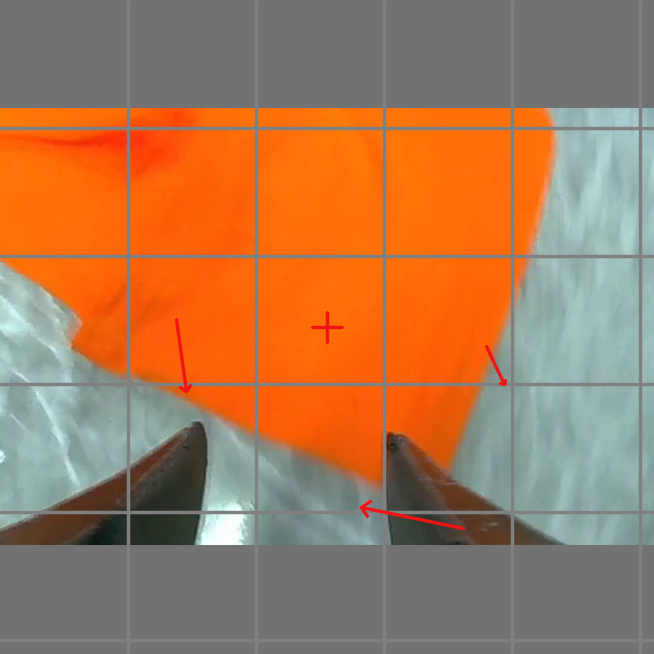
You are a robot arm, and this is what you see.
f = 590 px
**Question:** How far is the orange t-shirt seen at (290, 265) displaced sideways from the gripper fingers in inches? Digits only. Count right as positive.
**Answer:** -0.4

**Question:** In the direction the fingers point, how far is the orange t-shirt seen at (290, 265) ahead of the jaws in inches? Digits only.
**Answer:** 6.2

